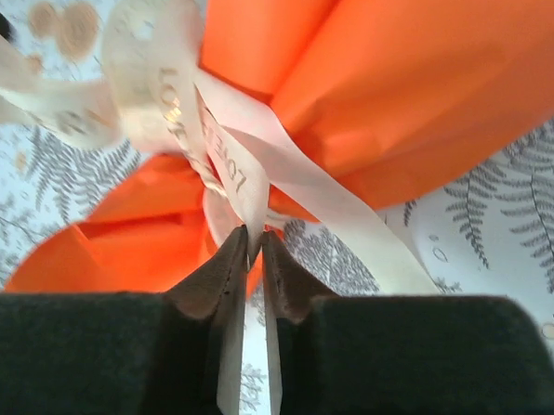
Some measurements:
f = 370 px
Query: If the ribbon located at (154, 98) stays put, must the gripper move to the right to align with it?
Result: no
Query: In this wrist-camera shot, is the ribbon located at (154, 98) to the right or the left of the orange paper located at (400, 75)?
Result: left
